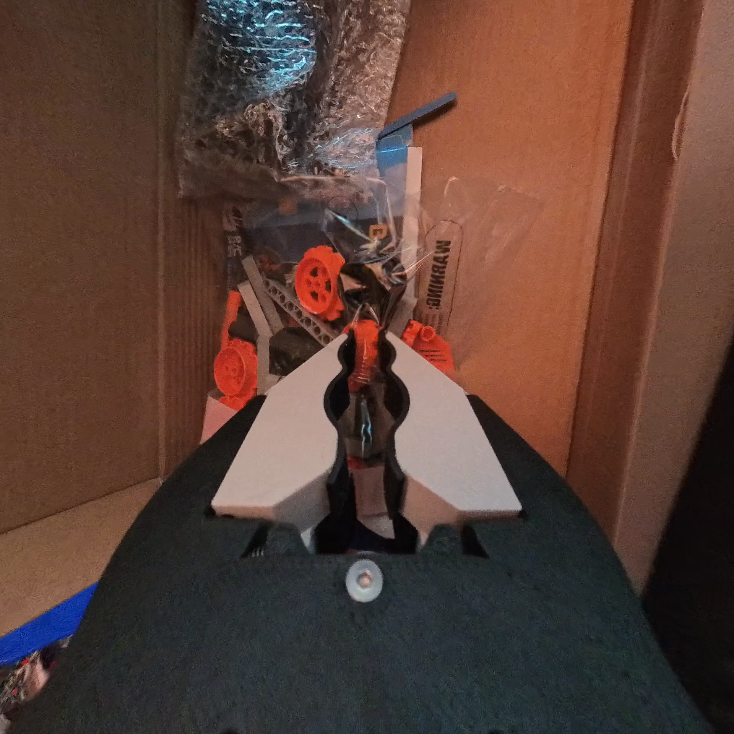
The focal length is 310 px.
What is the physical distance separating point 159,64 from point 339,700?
251 mm

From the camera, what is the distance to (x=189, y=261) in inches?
7.43

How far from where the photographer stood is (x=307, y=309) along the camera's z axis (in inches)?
6.49

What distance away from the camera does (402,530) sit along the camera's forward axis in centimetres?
14.5

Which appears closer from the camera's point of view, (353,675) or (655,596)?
(353,675)

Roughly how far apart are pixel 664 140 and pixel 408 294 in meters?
0.106

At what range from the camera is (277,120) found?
0.156m

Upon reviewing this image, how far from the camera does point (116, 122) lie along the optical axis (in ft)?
0.478

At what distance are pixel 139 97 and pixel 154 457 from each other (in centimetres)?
19.0

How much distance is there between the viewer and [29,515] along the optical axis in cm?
13.5

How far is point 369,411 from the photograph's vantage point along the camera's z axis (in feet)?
0.512

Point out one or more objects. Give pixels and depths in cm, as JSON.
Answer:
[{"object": "bubble-wrap pouch", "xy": [285, 99], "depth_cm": 15.6}, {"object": "cardboard box", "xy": [551, 153], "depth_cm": 14.9}]

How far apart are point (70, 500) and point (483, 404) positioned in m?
0.193

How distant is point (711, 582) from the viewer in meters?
0.126

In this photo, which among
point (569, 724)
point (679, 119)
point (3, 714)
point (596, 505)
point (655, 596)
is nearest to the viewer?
point (569, 724)

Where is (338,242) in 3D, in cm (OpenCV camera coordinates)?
(-1.6, -6.9, 17.0)

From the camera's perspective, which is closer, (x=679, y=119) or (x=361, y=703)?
(x=361, y=703)

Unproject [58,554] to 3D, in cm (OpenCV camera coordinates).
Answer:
(-12.8, 7.8, 12.7)
